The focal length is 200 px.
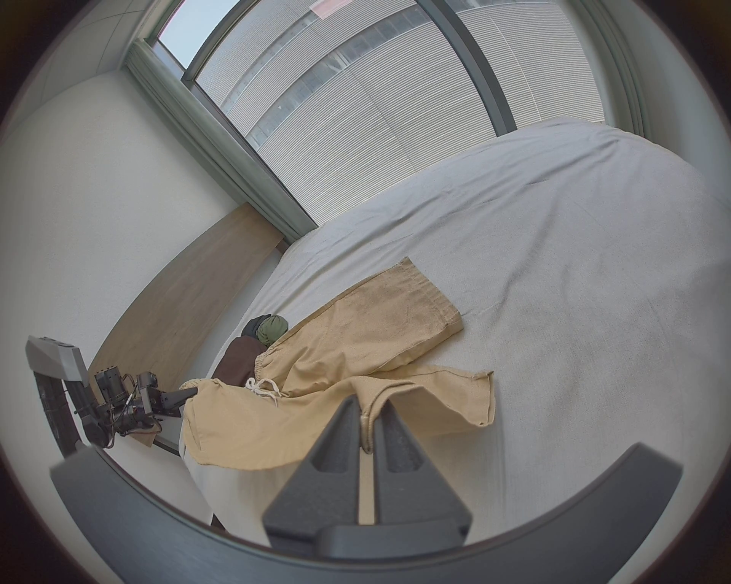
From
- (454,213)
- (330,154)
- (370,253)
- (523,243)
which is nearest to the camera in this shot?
(523,243)

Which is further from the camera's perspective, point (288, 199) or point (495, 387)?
point (288, 199)

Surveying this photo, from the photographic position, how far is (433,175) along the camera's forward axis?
77.0 centimetres

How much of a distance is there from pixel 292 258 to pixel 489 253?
1.03m

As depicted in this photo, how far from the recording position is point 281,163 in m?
1.13

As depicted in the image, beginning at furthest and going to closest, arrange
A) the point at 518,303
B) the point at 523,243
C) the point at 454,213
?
the point at 454,213, the point at 523,243, the point at 518,303

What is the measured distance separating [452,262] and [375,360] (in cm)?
22.9

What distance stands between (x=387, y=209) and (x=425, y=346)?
65.7cm

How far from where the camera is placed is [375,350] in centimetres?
28.9

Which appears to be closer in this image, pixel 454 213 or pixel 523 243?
pixel 523 243

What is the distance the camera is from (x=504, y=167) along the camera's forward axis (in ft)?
1.55

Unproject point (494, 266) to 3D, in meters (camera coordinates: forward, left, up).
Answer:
(0.287, -0.212, 0.042)

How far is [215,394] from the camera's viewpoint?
0.25 metres

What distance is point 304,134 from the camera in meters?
0.99

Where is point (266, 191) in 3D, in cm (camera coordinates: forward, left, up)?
(113.8, 64.9, 66.5)

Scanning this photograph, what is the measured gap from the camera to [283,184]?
1.23 m

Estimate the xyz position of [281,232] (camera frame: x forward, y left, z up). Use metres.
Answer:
(1.399, 0.630, 0.450)

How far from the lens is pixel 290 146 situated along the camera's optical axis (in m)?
1.05

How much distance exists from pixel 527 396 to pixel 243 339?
2.324ft

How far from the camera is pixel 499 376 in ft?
0.61

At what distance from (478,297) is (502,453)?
207 millimetres

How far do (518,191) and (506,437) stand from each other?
0.50m

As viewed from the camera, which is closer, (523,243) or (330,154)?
(523,243)
